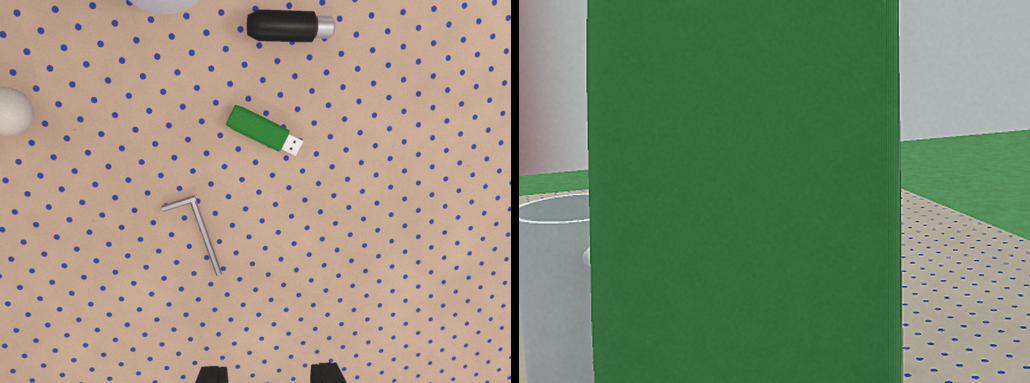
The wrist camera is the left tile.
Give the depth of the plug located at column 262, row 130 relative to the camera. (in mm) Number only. 284
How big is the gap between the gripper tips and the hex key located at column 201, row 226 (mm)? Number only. 193
